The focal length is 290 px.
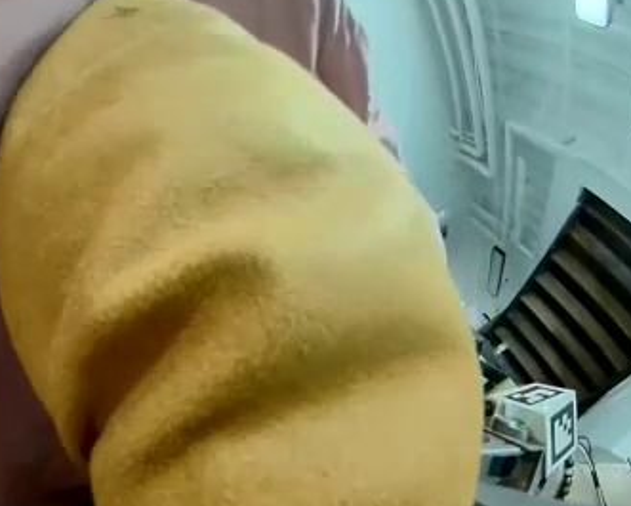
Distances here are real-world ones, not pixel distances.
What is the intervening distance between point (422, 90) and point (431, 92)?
11.9 cm

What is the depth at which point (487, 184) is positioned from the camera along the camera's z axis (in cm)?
318.1

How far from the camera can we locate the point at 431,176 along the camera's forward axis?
3100 mm

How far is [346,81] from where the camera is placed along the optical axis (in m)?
0.228

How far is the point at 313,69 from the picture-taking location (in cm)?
20.9

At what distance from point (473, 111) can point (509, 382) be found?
222.0 centimetres

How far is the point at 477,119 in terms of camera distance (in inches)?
95.74

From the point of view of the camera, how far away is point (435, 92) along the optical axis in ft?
8.252

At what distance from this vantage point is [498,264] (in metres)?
3.697

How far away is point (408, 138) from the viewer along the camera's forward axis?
2.694 meters

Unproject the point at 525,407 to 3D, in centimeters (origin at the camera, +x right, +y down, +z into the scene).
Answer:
(20.8, 13.4, 22.1)

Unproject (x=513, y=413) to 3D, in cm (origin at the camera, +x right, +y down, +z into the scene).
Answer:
(20.3, 14.4, 22.8)

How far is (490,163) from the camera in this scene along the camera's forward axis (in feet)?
8.784

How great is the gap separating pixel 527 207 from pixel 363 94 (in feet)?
10.868

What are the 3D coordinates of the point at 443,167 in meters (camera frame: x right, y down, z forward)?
(1.357, -0.955, 3.087)

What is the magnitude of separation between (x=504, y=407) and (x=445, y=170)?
331.0 centimetres
